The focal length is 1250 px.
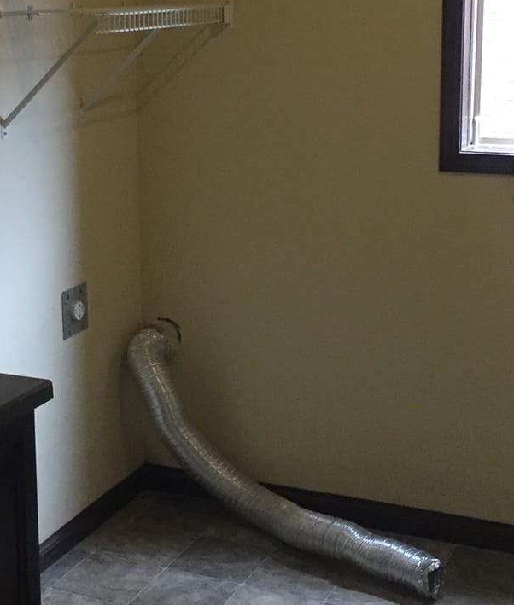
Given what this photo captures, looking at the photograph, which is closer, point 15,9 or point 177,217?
point 15,9

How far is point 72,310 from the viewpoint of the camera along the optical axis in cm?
320

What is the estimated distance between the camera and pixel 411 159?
317 centimetres

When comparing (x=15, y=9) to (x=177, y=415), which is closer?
(x=15, y=9)

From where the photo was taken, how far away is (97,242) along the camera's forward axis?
331 centimetres

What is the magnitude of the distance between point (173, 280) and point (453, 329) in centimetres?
81

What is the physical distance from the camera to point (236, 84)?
3312 mm

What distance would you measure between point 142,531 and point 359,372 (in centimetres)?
73

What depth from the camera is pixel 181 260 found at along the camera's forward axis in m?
3.51

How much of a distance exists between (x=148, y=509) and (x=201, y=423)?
285 millimetres

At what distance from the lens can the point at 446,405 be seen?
10.8 ft

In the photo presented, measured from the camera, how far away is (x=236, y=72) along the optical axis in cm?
331

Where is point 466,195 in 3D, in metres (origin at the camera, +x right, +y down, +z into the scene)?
(0.52, -0.27, 3.14)

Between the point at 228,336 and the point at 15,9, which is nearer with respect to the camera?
the point at 15,9

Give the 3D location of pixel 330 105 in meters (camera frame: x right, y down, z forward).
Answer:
(0.19, -0.51, 3.23)

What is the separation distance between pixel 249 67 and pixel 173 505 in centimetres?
126

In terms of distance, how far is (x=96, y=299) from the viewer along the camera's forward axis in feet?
10.9

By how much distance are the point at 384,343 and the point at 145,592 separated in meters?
0.89

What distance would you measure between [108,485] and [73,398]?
13.3 inches

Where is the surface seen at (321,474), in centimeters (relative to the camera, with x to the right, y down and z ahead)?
(18, 47, 347)

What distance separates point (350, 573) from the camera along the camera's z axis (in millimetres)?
3187
